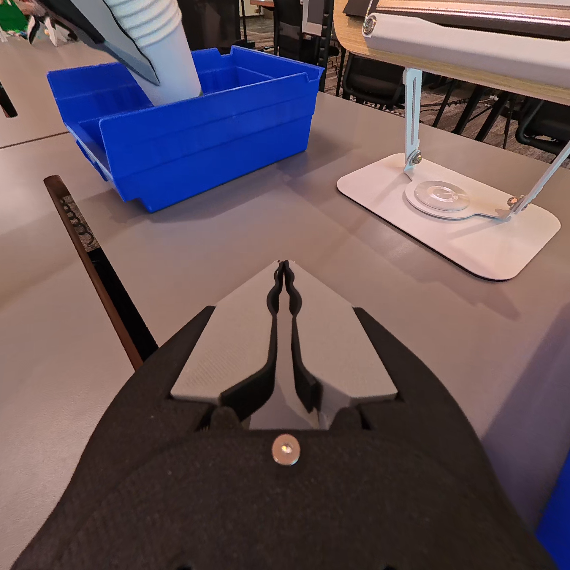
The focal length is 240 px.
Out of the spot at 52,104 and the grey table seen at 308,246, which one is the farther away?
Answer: The spot at 52,104.
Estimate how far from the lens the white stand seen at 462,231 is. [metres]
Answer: Approx. 0.265 metres.
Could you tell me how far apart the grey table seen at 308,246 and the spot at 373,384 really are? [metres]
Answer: Approx. 0.200 metres.
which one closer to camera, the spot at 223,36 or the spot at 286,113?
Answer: The spot at 286,113.
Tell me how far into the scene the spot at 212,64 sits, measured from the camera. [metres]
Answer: Approx. 0.394 metres.
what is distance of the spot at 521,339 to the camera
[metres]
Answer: Approx. 0.190 metres.
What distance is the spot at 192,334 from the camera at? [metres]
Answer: Approx. 0.083 metres.
